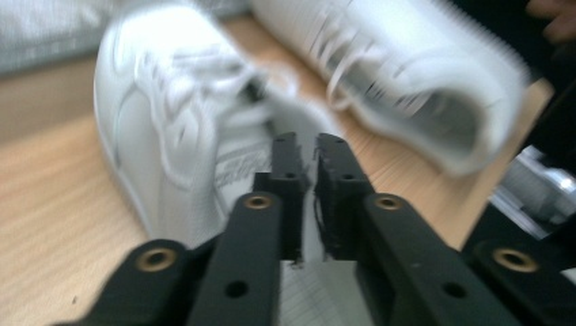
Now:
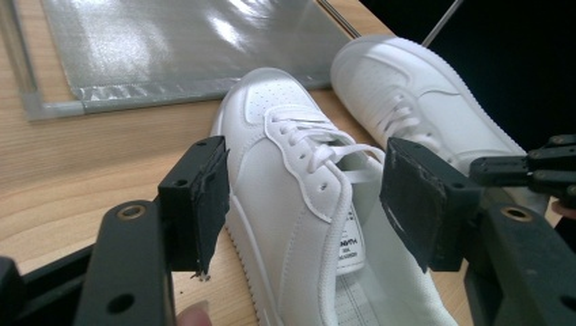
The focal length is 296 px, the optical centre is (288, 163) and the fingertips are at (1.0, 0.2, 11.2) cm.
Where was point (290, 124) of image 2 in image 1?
[164, 62]
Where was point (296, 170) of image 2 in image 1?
[161, 121]
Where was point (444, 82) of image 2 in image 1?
out of view
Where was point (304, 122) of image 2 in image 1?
[191, 58]
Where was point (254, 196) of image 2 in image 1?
[135, 163]
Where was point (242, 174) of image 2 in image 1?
[116, 142]
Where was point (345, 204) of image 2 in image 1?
[203, 156]
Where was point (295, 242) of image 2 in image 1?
[163, 222]
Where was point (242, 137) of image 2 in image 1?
[112, 93]
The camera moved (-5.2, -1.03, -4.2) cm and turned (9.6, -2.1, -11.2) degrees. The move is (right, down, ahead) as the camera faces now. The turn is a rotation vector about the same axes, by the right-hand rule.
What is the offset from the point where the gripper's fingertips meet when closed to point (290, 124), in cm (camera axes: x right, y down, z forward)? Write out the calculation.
In image 1: (164, 62)
Lens distortion: small
Corrected for the turn = (164, 62) rotated by (-9.6, 2.1, 11.2) degrees = (198, 96)
Parallax in x = 198 - 290 = -92 px
Pixels from centre = 198 - 288 = -90 px
Depth = (focal length * move right - pixels from centre * move ahead) / parallax = (296 * (-5.2) - (-90) * (-4.2)) / (-92) = (-1539.2 - 378) / (-92) = -1917.2 / (-92) = 20.8 cm
Right of the camera = (x - centre x) * depth / focal length = (290 - 288) * 20.8 / 296 = 0.1 cm
Down from the camera = (y - centre y) * depth / focal length = (124 - 163) * 20.8 / 296 = -2.7 cm
From the fingertips = (right, down, depth) - fingertips = (0.1, -2.7, 20.8) - (1.0, 0.2, 11.2) = (-0.9, -2.9, 9.6) cm
Between the fingers? no
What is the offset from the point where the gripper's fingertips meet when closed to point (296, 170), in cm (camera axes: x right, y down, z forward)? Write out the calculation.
In image 1: (161, 121)
Lens distortion: small
Corrected for the turn = (161, 121) rotated by (-9.6, 2.1, 11.2) degrees = (181, 149)
Parallax in x = 181 - 296 = -115 px
Pixels from centre = 181 - 288 = -107 px
Depth = (focal length * move right - pixels from centre * move ahead) / parallax = (296 * (-5.2) - (-107) * (-4.2)) / (-115) = (-1539.2 - 449.4) / (-115) = -1988.6 / (-115) = 17.3 cm
Right of the camera = (x - centre x) * depth / focal length = (296 - 288) * 17.3 / 296 = 0.5 cm
Down from the camera = (y - centre y) * depth / focal length = (170 - 163) * 17.3 / 296 = 0.4 cm
From the fingertips = (right, down, depth) - fingertips = (0.5, 0.4, 17.3) - (1.0, 0.2, 11.2) = (-0.5, 0.2, 6.1) cm
Between the fingers? no
